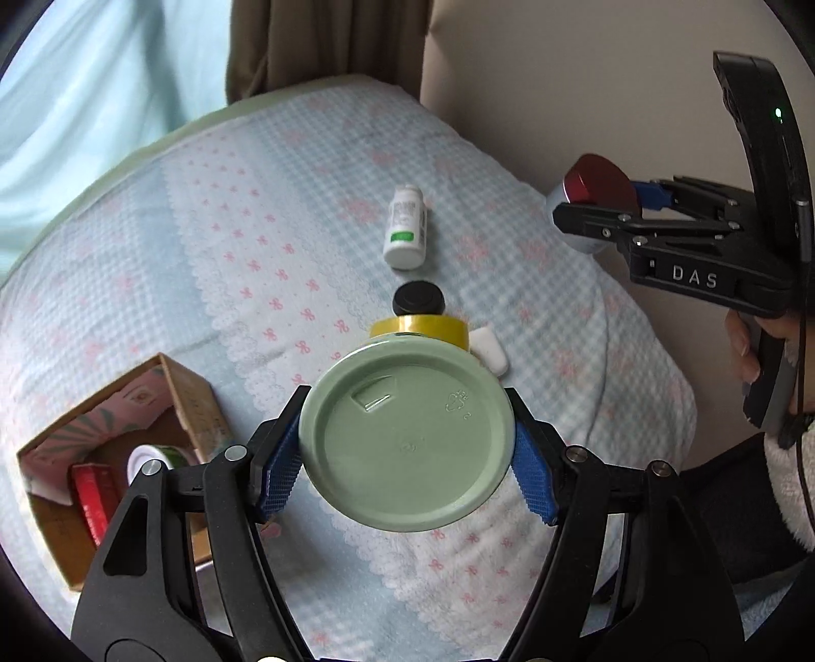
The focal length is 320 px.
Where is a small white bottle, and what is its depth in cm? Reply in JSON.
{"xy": [406, 238], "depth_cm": 34.7}
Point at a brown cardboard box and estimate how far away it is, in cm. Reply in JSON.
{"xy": [193, 421], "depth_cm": 19.7}
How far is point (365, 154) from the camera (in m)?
0.456
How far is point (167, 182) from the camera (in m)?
0.381
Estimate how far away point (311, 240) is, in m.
0.378
